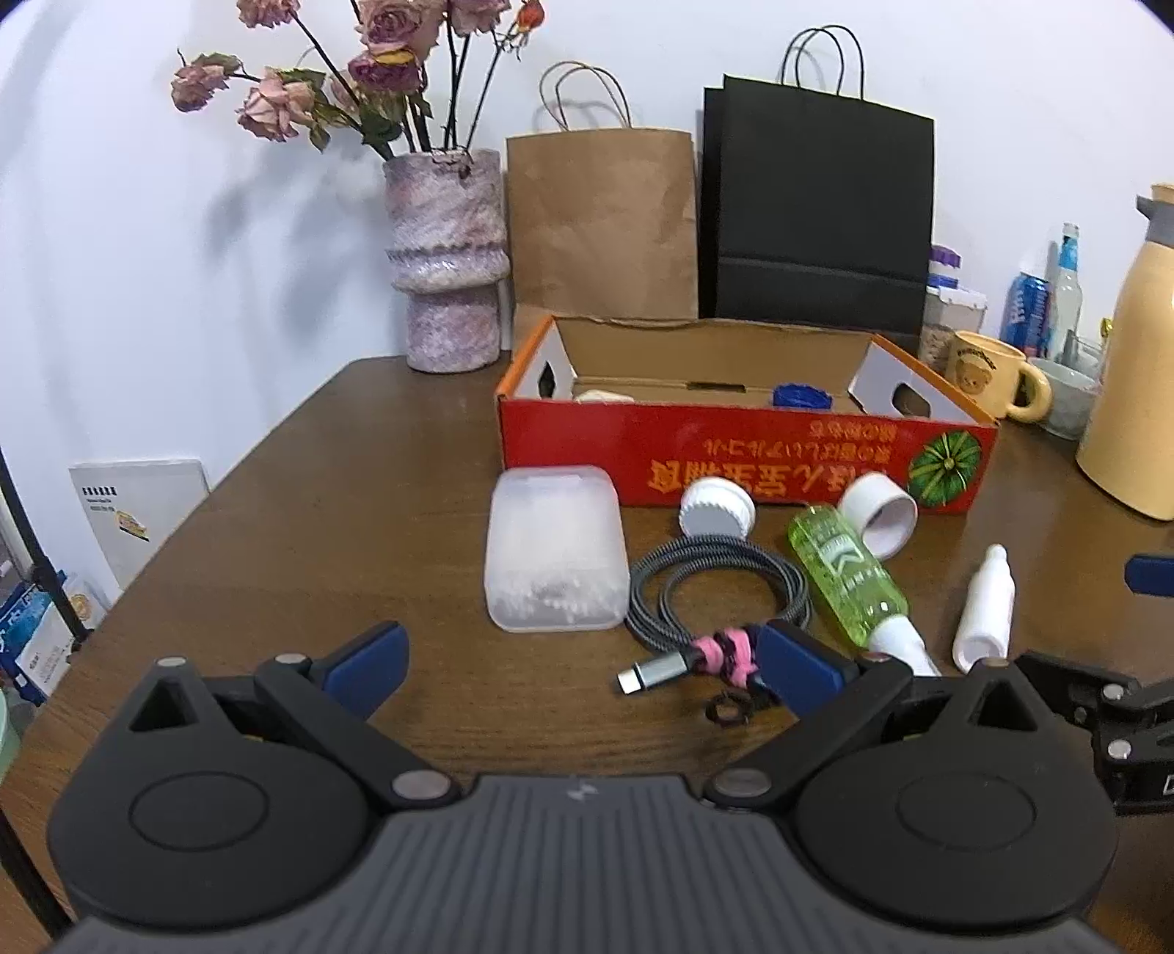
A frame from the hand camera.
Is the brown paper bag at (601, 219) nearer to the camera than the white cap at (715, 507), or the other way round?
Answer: Should be the white cap.
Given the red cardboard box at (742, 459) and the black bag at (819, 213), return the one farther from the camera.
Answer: That would be the black bag.
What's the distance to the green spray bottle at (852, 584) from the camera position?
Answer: About 22.9 cm.
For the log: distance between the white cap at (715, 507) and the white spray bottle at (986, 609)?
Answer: The distance is about 15.1 cm.
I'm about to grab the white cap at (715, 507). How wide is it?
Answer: 4.1 cm or so.
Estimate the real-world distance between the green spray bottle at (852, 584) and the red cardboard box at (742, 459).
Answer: They're about 10.7 cm apart.
